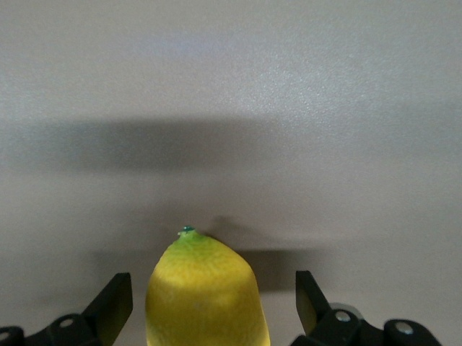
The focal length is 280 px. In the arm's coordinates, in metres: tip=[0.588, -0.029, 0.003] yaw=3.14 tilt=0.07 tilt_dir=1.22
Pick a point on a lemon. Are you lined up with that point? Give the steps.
Lemon: at (203, 297)
Going straight down, the gripper lands at: (214, 275)
Gap right in the picture ≈ -0.001 m
Gap up in the picture ≈ 0.013 m, after correcting for the viewing angle (in raw pixels, the point is below the landing spot)
Picture right, in the arm's axes = (cos(yaw), sin(yaw)) = (cos(3.14), sin(3.14)) = (-1.000, 0.002)
Picture up, in the arm's axes = (-sin(yaw), cos(yaw)) = (-0.002, -1.000)
Move = gap right * picture right + gap up * picture up = -0.001 * (-1.000, 0.002) + 0.013 * (-0.002, -1.000) = (0.001, -0.013) m
Target = tip + move = (0.588, -0.029) + (0.001, -0.013) = (0.589, -0.042) m
Distance to move = sqrt(0.001^2 + (-0.013)^2) = 0.013 m
Lined up (within 0.02 m)? 0.013 < 0.02, so yes
